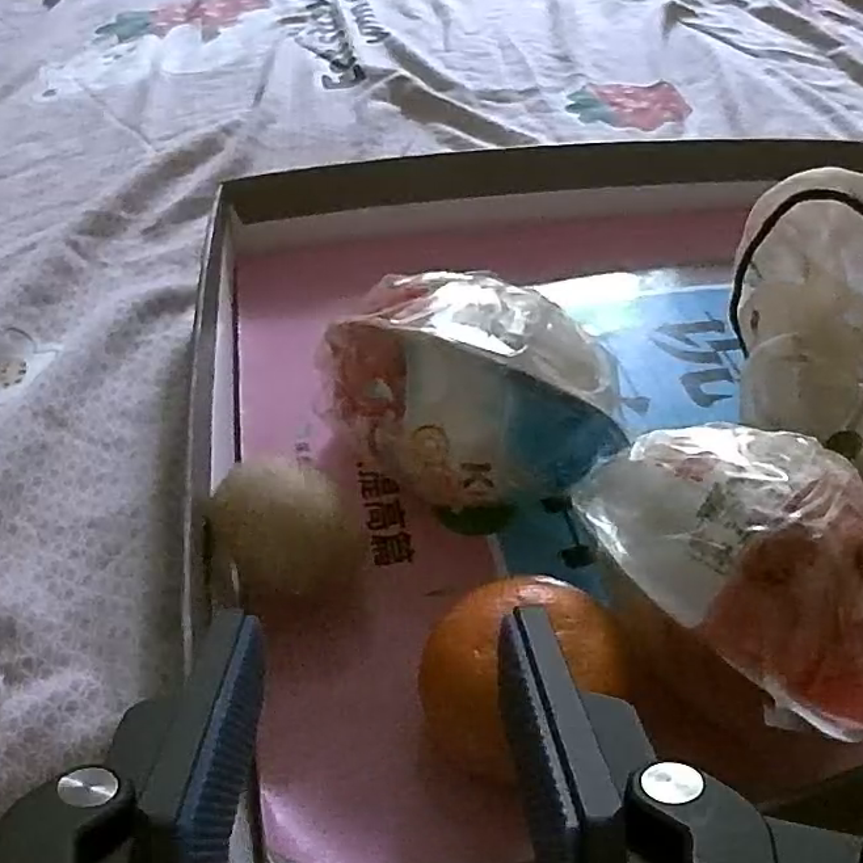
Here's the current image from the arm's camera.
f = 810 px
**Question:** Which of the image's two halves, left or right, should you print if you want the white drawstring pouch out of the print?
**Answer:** left

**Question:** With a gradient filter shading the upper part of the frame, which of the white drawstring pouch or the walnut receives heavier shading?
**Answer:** the white drawstring pouch

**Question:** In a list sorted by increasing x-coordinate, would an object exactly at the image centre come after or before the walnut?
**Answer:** after

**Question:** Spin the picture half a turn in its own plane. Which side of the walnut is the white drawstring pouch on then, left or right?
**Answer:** left

